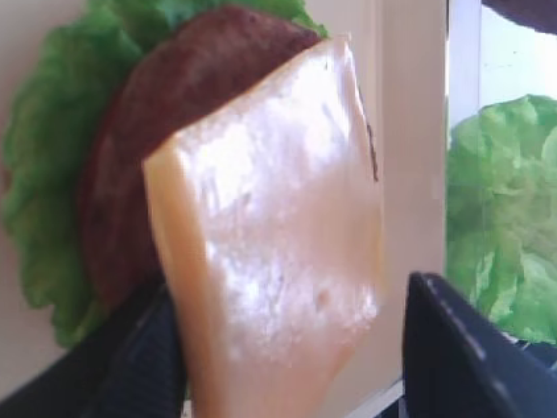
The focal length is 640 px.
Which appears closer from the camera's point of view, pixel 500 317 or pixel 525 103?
pixel 525 103

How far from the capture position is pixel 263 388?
0.119 m

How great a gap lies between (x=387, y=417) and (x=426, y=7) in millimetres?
176

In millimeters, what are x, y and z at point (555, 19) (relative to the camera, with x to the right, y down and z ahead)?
(117, -80, 266)

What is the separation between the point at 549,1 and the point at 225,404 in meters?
0.229

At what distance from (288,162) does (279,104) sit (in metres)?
0.011

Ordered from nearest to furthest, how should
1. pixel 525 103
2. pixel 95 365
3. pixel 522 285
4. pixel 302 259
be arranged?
pixel 95 365
pixel 302 259
pixel 525 103
pixel 522 285

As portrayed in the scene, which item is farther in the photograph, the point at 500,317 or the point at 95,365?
the point at 500,317

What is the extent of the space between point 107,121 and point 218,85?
2.4cm

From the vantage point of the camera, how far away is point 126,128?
13.1 centimetres

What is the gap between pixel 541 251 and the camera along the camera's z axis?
0.301 metres

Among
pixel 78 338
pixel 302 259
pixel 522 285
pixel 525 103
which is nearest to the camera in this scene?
pixel 302 259

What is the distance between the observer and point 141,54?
145mm

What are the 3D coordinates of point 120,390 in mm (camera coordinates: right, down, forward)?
(-19, 22, 82)

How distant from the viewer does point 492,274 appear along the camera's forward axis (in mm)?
319

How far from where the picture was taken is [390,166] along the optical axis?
27.2 centimetres

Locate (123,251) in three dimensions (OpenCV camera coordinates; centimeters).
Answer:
(-3.1, 0.8, 13.2)

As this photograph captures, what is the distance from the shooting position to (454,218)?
0.303 m

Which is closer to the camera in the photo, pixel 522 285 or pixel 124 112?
pixel 124 112

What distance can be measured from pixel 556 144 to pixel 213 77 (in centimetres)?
20.0

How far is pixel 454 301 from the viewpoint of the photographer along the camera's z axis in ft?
0.344

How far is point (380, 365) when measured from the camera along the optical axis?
0.865 ft

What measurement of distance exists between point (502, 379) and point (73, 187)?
9.5 centimetres
